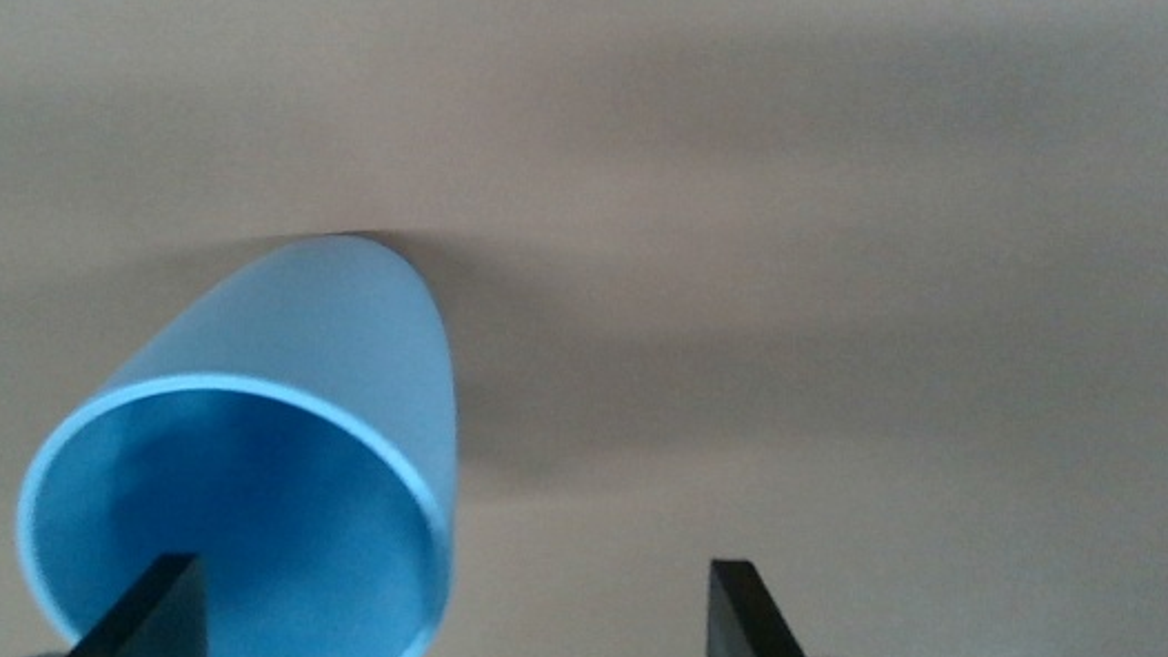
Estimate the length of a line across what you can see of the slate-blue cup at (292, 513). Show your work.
Real size ≈ 7.8 cm
Edge pixels: (144, 346), (419, 655)
Size in pixels = √((419 - 144)² + (655 - 346)²) = 414 px
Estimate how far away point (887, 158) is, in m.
0.233
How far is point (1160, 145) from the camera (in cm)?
23.2
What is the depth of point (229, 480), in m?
0.216
